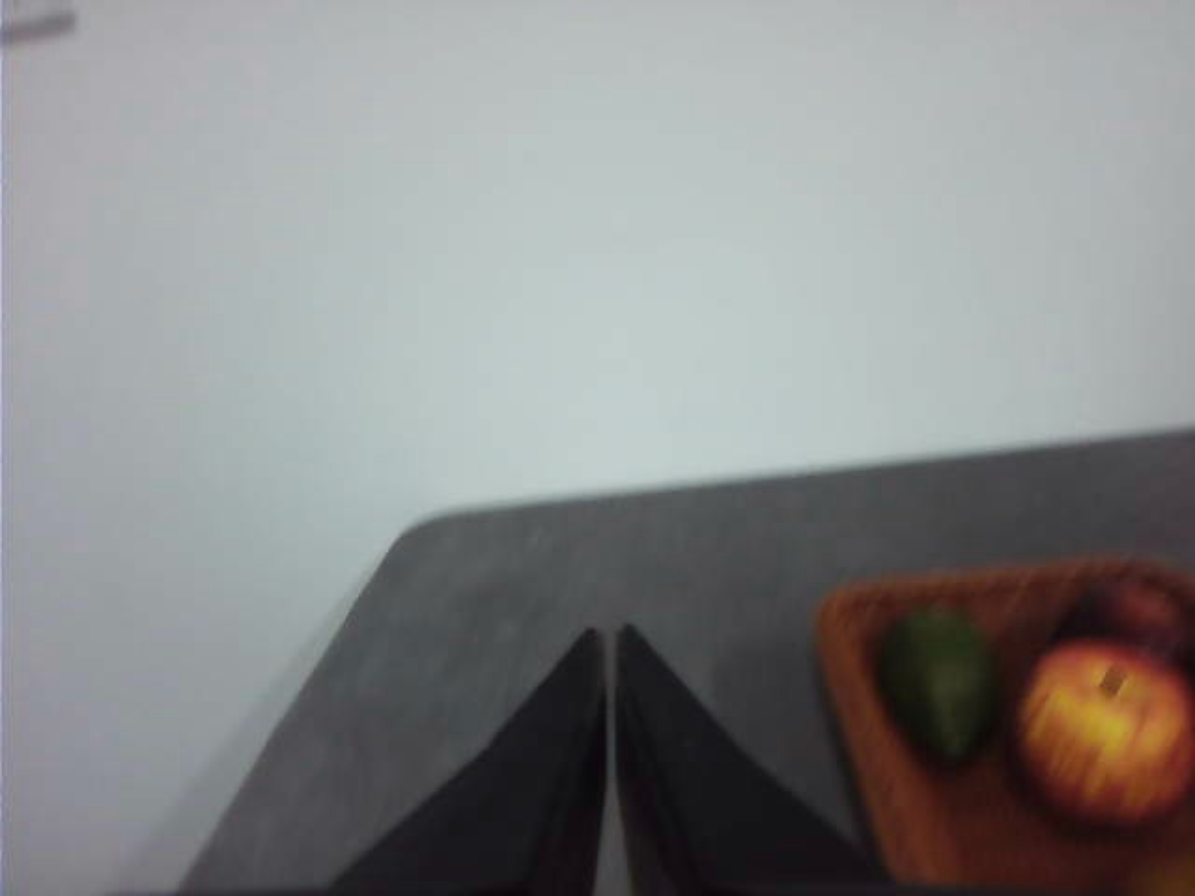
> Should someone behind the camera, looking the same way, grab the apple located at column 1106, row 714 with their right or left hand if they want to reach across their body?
left
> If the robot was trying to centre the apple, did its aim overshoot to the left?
yes
